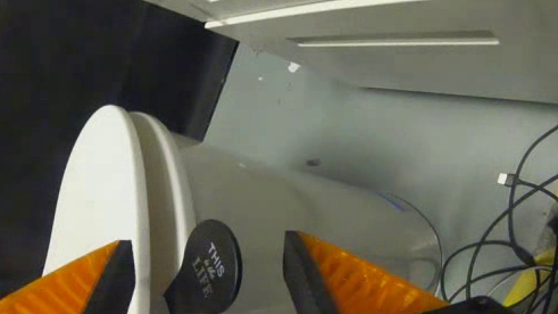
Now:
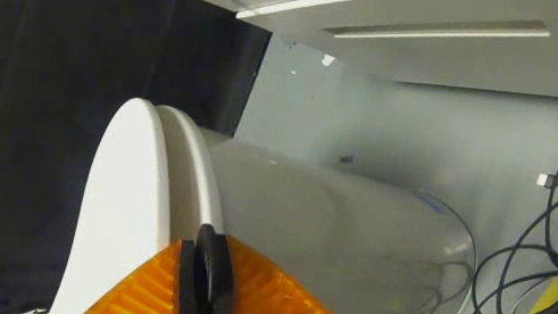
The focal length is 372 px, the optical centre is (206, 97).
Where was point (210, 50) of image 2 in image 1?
[177, 58]
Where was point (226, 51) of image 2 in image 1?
[193, 59]
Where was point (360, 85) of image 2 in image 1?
[325, 91]
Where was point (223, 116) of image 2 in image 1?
[192, 122]
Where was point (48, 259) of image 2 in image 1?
[23, 266]
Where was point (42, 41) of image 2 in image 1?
[13, 49]
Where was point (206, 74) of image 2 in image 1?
[174, 81]
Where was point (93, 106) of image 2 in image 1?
[64, 113]
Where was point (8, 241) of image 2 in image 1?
out of view
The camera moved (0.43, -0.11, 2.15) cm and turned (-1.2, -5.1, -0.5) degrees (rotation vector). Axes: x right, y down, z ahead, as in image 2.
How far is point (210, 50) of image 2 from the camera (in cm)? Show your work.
In image 1: (177, 58)
Lens distortion: too large to triangulate
Depth by eye ≈ 110.0 cm
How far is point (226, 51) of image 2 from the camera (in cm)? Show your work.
In image 1: (193, 59)
Lens distortion: too large to triangulate
Depth by eye ≈ 112.0 cm
